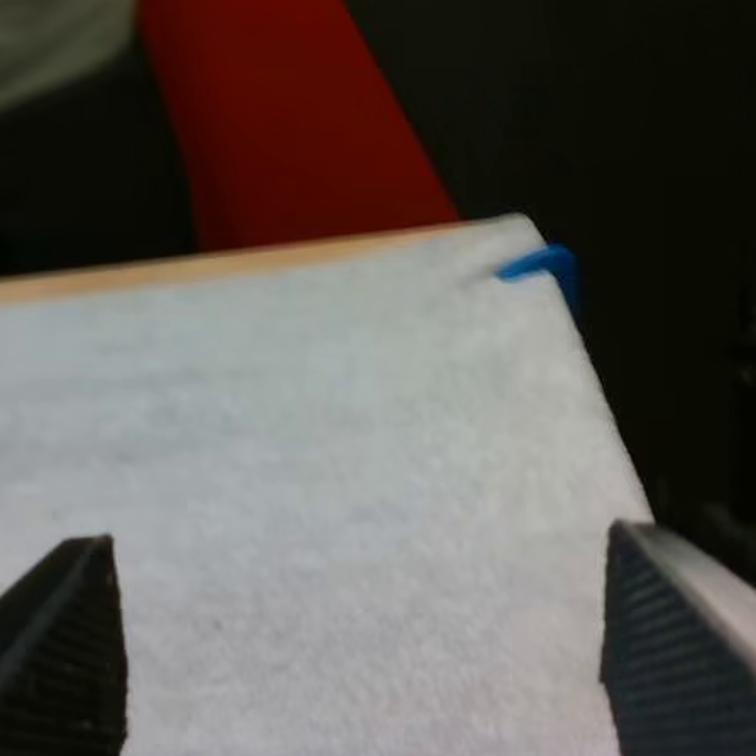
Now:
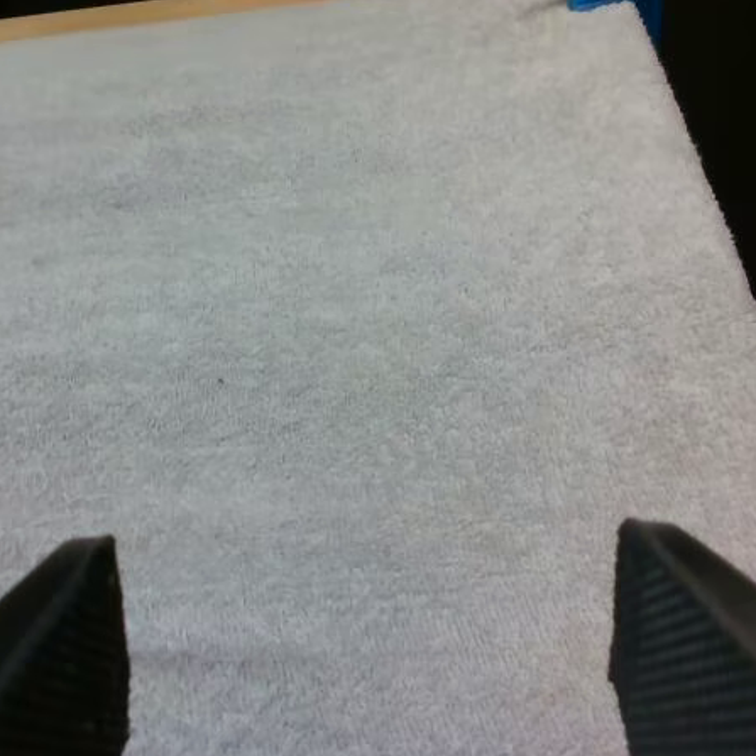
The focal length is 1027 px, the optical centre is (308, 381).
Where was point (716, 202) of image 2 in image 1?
[627, 455]
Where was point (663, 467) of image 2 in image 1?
[595, 700]
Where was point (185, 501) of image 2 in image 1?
[192, 739]
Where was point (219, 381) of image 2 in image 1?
[216, 624]
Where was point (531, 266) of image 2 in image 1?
[478, 515]
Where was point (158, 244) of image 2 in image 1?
[158, 495]
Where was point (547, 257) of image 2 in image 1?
[490, 508]
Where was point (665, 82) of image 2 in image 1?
[582, 347]
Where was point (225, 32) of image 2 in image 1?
[208, 297]
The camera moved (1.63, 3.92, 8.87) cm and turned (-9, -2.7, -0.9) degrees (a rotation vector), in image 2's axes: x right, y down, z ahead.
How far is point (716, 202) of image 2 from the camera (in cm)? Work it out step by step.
Same point in image 1: (627, 455)
Lens distortion: small
With the camera's turn undone = (627, 455) rotated by (9, 2.7, 0.9) degrees = (681, 299)
Shift in y = 299 − 202 = 97 px
Pixels from centre = 299 − 381 = -82 px
Depth = (focal length × move down − pixels from centre × move ahead) ÷ shift = (1027 × 3.92 − (-82) × 8.87) ÷ 97 = (4025.84 − (-727.34)) ÷ 97 = 4753.18 ÷ 97 = 49.0 cm
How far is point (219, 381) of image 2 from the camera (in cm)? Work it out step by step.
Same point in image 1: (216, 624)
Lens distortion: small
With the camera's turn undone = (216, 624) rotated by (9, 2.7, 0.9) degrees = (264, 457)
Shift in y = 457 − 381 = 76 px
Pixels from centre = 457 − 381 = 76 px
Depth = (focal length × move down − pixels from centre × move ahead) ÷ shift = (1027 × 3.92 − 76 × 8.87) ÷ 76 = (4025.84 − 674.12) ÷ 76 = 3351.72 ÷ 76 = 44.1 cm
